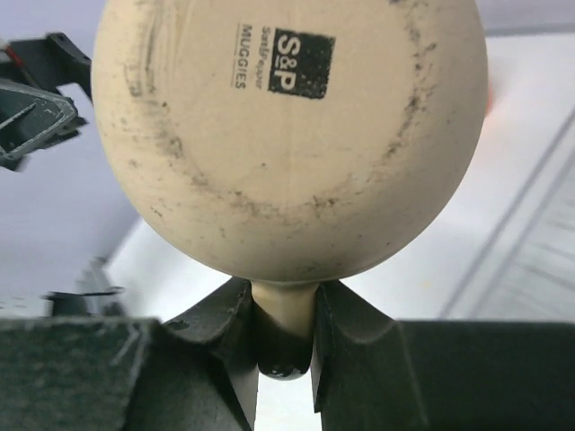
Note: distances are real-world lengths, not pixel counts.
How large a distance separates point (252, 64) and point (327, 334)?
6.5 centimetres

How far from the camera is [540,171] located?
378 mm

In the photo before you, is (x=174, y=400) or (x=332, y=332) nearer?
(x=174, y=400)

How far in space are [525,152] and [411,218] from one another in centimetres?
40.4

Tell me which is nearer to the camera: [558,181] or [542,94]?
[558,181]

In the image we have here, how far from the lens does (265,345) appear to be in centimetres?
11.1

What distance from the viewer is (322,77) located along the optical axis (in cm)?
7.1

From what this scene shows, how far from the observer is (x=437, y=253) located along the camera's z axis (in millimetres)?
400

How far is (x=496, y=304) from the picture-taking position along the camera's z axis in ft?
1.12

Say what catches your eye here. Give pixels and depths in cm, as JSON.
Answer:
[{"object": "beige mug", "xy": [287, 135], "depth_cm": 7.3}]

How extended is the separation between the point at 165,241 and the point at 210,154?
717mm

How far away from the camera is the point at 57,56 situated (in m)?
0.37

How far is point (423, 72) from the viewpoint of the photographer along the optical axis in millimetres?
72

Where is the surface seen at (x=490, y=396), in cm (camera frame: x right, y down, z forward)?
(1.7, 1.5, 3.0)

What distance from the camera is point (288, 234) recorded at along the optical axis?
78mm

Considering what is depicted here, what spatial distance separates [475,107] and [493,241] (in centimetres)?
34.5

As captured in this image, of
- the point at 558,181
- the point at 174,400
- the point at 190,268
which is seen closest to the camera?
the point at 174,400

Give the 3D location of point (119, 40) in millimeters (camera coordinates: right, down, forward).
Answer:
(-35, -37, 72)
